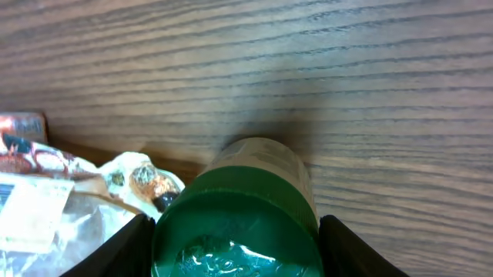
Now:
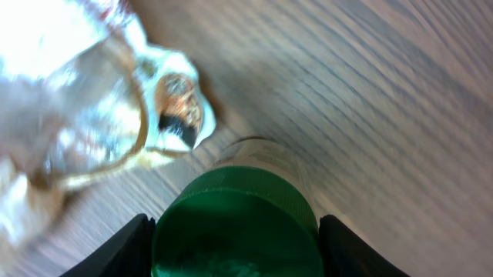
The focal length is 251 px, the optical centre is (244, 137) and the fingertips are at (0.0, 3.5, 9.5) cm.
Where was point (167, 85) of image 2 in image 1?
[138, 179]
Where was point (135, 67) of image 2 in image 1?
[108, 186]
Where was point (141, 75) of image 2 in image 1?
[114, 188]
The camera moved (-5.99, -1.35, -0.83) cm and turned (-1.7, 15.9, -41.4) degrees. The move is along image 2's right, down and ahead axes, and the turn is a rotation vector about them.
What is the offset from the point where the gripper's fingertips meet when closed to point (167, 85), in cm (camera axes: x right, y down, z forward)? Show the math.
Same point in image 1: (138, 179)
Lens distortion: small
Corrected for the turn = (138, 179) rotated by (1.7, -15.9, 41.4) degrees = (49, 56)
Disparity in x = 49 − 167 = -118 px
Pixels from centre = 49 − 244 = -195 px
Depth = (focal length × move right − pixels from centre × move ahead) ÷ disparity = (251 × (-5.99) − (-195) × (-0.83)) ÷ (-118) = (-1503.49 − 161.85) ÷ (-118) = -1665.34 ÷ (-118) = 14.1 cm
Right of the camera = (x − centre x) × depth ÷ focal length = (167 − 244) × 14.1 ÷ 251 = -4.3 cm
Down from the camera = (y − centre y) × depth ÷ focal length = (85 − 137) × 14.1 ÷ 251 = -2.9 cm
From the fingertips = (right, down, depth) − fingertips = (-4.3, -2.9, 14.1) − (0.0, 3.5, 9.5) = (-4.3, -6.4, 4.6) cm
Between the fingers? no
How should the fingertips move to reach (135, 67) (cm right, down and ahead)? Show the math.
Same point in image 1: (108, 186)
Lens distortion: small
Corrected for the turn = (108, 186) rotated by (1.7, -15.9, 41.4) degrees = (9, 35)
Disparity in x = 9 − 135 = -126 px
Pixels from centre = 9 − 244 = -235 px
Depth = (focal length × move right − pixels from centre × move ahead) ÷ disparity = (251 × (-5.99) − (-235) × (-0.83)) ÷ (-126) = (-1503.49 − 195.05) ÷ (-126) = -1698.54 ÷ (-126) = 13.5 cm
Right of the camera = (x − centre x) × depth ÷ focal length = (135 − 244) × 13.5 ÷ 251 = -5.9 cm
Down from the camera = (y − centre y) × depth ÷ focal length = (67 − 137) × 13.5 ÷ 251 = -3.8 cm
From the fingertips = (right, down, depth) − fingertips = (-5.9, -3.8, 13.5) − (0.0, 3.5, 9.5) = (-5.9, -7.3, 4.0) cm
Between the fingers? no
